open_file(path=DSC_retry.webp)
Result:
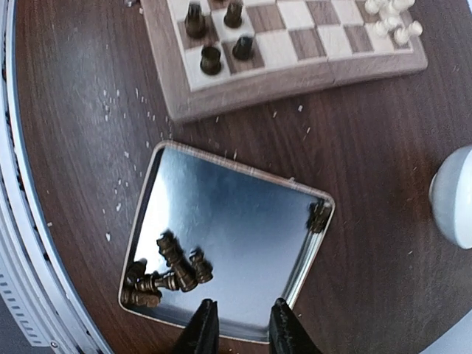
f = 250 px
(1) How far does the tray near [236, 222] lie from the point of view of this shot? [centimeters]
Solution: 22.2 cm
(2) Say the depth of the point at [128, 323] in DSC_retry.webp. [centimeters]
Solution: 21.8 cm
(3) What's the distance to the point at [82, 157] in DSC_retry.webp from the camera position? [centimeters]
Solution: 20.0 cm
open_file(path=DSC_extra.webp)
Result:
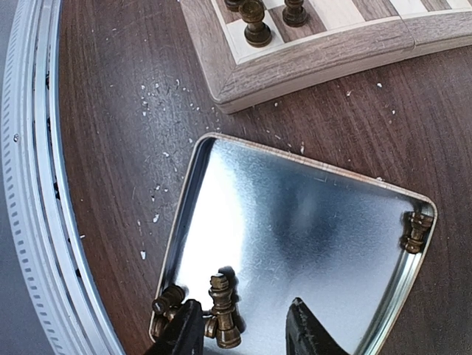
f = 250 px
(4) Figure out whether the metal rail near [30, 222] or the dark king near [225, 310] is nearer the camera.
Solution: the dark king
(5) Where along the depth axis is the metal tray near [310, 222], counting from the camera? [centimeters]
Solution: 15.6 cm
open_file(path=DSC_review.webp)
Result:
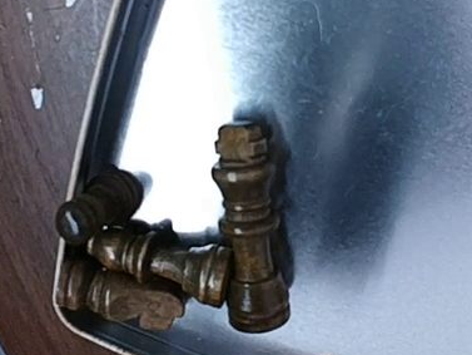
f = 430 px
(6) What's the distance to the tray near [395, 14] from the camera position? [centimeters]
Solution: 9.8 cm
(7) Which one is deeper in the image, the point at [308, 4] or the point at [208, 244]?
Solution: the point at [208, 244]
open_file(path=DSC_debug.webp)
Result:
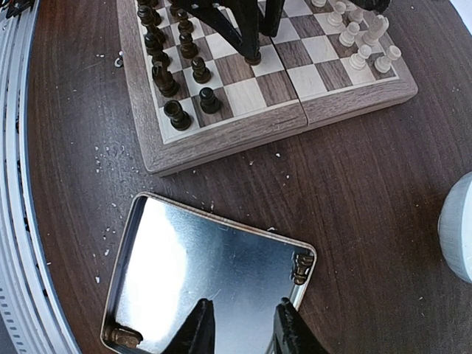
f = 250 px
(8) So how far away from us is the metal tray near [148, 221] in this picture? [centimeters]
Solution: 21.5 cm
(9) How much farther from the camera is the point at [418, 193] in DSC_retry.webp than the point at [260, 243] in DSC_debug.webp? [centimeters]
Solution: 3.8 cm
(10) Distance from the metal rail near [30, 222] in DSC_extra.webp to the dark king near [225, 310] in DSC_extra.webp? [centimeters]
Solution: 23.2 cm
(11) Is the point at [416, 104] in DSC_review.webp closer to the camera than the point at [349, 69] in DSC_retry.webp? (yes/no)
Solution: yes
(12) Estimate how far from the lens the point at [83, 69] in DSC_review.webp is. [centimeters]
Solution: 11.5 cm
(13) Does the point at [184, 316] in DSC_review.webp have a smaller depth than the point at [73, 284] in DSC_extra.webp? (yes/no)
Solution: yes
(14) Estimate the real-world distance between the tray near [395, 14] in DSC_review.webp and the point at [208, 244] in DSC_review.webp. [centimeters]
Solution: 8.2 cm
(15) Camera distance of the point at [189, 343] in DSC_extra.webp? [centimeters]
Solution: 7.2 cm
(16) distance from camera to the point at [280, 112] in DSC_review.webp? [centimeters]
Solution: 10.9 cm
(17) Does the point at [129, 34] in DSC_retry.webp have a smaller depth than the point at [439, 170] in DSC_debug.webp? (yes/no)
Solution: yes
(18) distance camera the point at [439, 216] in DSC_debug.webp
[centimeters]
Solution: 21.7 cm
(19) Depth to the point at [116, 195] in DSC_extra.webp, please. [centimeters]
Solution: 18.5 cm
